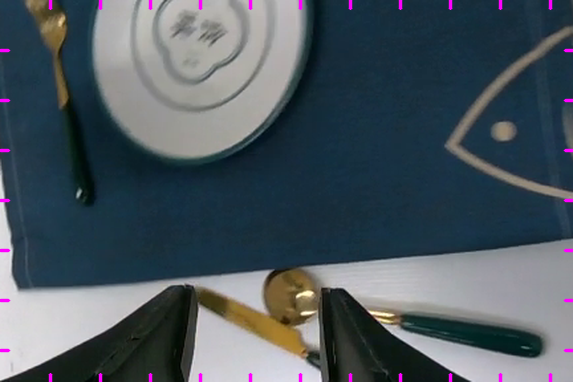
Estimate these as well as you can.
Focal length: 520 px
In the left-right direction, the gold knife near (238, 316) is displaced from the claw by 2.3 centimeters left.
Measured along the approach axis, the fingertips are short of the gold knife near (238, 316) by 12.1 centimeters.
